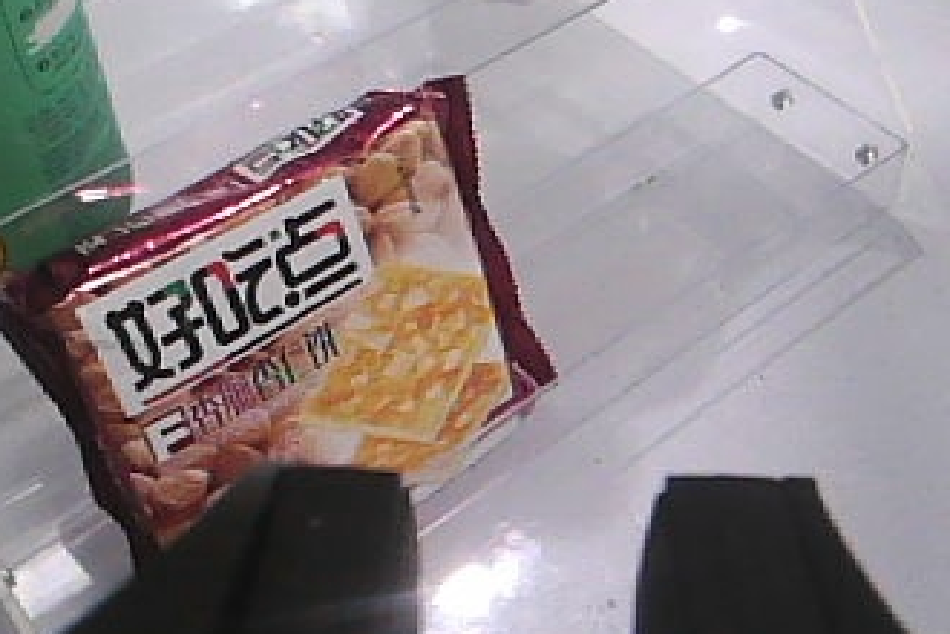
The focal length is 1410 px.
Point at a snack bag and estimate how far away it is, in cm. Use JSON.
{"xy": [315, 306], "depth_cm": 39.5}
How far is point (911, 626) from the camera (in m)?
0.43
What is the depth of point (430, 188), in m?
0.41
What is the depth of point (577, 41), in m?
0.64
